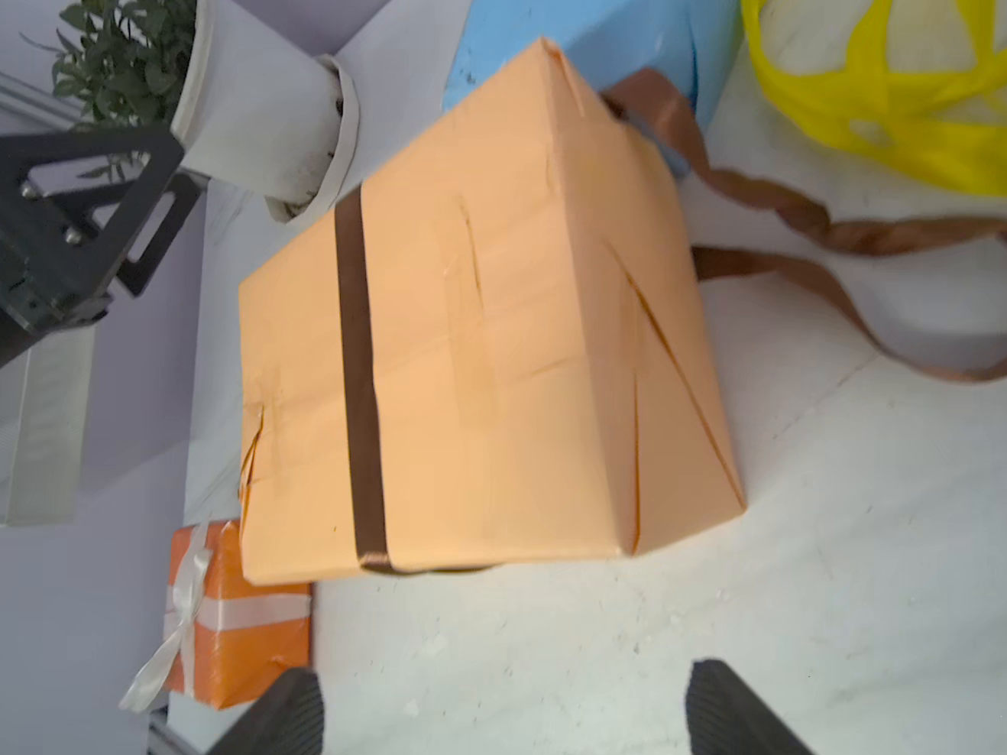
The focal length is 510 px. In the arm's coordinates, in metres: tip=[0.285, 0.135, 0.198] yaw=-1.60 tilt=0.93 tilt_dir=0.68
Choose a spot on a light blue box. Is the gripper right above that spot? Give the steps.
Light blue box: at (632, 10)
Spot straight below the gripper: (770, 584)
Offset right in the picture ≈ -0.016 m
Offset up in the picture ≈ 0.230 m
Picture right, in the arm's axes = (cos(yaw), sin(yaw)) = (cos(-1.60), sin(-1.60)) = (-0.029, -1.000)
Picture up, in the arm's axes = (-sin(yaw), cos(yaw)) = (1.000, -0.029)
Move = offset right × picture right + offset up × picture up = -0.016 × (-0.029, -1.000) + 0.230 × (1.000, -0.029) = (0.230, 0.009) m
Target = tip + move = (0.285, 0.135) + (0.230, 0.009) = (0.515, 0.144) m
Length of the move = √(0.230² + 0.009²) = 0.230 m
Lined up (within 0.02 m)? 0.230 ≥ 0.02, so no
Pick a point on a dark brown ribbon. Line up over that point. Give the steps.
Dark brown ribbon: at (642, 98)
Spot straight below the gripper: (770, 584)
Offset right in the picture ≈ -0.010 m
Offset up in the picture ≈ 0.181 m
Picture right, in the arm's axes = (cos(yaw), sin(yaw)) = (cos(-1.60), sin(-1.60)) = (-0.029, -1.000)
Picture up, in the arm's axes = (-sin(yaw), cos(yaw)) = (1.000, -0.029)
Move = offset right × picture right + offset up × picture up = -0.010 × (-0.029, -1.000) + 0.181 × (1.000, -0.029) = (0.181, 0.005) m
Target = tip + move = (0.285, 0.135) + (0.181, 0.005) = (0.466, 0.140) m
Length of the move = √(0.181² + 0.005²) = 0.181 m
Lined up before the move (within 0.02 m)? 0.181 ≥ 0.02, so no
